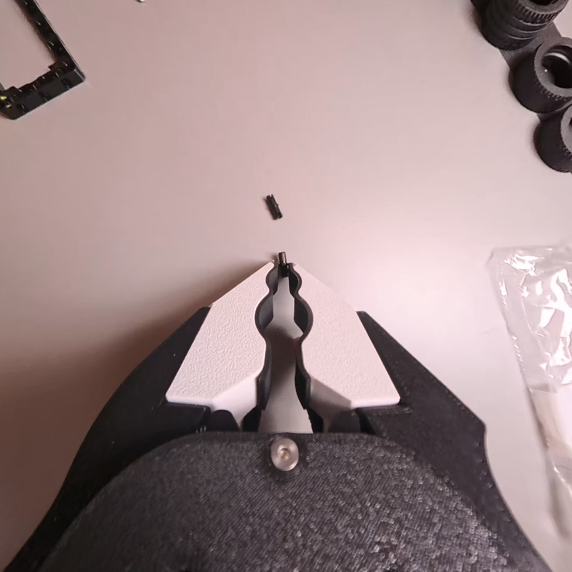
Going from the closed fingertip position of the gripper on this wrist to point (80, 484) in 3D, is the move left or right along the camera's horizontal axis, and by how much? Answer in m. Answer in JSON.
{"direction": "left", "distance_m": 0.041}

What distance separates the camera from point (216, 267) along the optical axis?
15.7 cm

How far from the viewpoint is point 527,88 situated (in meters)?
0.16

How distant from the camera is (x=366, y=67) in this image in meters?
0.17

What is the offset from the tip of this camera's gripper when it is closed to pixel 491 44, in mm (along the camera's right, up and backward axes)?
(147, 159, -20)

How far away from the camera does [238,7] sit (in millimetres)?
167

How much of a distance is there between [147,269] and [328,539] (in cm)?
16.0

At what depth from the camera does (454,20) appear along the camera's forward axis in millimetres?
172

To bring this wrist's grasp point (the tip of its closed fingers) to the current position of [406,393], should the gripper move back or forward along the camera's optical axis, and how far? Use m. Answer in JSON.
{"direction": "back", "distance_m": 0.087}

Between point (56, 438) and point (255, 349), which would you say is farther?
point (56, 438)

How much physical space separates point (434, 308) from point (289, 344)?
0.10m

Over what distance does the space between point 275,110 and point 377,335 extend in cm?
16.4

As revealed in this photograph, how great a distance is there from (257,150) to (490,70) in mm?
177

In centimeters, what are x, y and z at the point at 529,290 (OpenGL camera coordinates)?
(16.1, -0.3, -15.8)

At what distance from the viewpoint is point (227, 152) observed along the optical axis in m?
0.16

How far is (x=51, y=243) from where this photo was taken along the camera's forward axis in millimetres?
154

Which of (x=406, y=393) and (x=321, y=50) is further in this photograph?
(x=321, y=50)

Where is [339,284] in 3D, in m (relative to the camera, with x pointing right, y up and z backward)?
(0.035, 0.001, -0.160)

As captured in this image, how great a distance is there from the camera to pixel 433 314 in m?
0.16

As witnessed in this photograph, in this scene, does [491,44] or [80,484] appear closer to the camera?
[80,484]

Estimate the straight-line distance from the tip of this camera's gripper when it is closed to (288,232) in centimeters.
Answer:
2.3

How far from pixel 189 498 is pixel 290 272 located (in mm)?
97

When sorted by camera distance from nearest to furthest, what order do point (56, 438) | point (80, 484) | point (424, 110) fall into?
point (80, 484)
point (56, 438)
point (424, 110)

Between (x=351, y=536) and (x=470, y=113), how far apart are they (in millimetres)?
240

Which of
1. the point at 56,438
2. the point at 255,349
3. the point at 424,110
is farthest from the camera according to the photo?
the point at 424,110

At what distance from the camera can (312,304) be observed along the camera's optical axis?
0.323 ft

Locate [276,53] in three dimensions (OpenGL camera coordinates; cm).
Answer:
(-0.6, 16.1, -16.6)
